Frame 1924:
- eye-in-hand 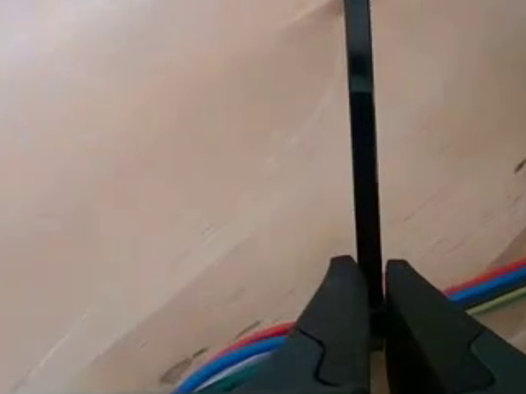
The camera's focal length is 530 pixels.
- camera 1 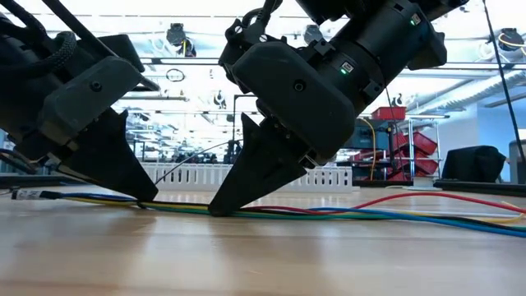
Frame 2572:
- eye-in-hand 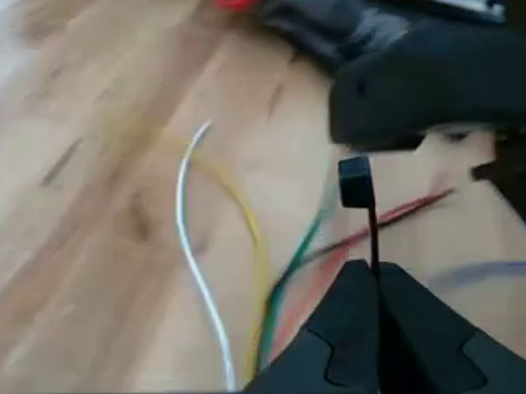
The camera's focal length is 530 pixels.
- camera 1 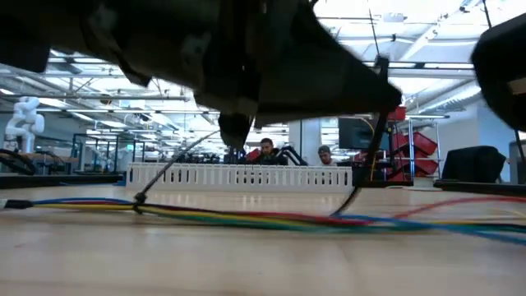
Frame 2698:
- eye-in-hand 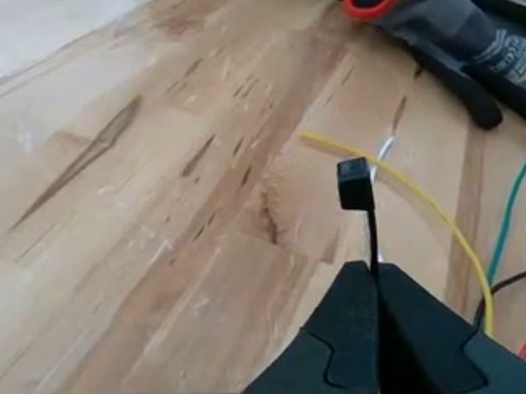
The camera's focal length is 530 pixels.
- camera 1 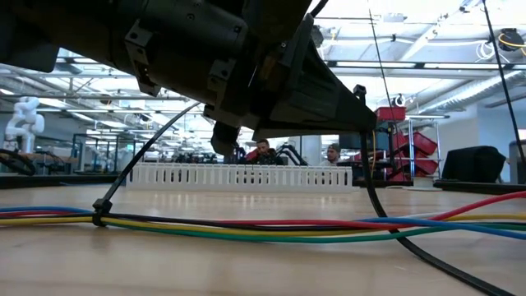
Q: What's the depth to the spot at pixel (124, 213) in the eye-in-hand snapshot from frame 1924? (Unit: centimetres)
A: Looks like 11.8 centimeters.
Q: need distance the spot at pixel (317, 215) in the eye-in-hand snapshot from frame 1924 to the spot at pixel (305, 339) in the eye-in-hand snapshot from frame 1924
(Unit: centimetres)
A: It's about 4.9 centimeters.
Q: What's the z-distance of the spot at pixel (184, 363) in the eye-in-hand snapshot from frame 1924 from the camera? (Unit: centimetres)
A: Close to 10.3 centimeters.
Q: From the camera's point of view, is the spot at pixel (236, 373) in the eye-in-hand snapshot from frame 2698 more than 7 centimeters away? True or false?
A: true
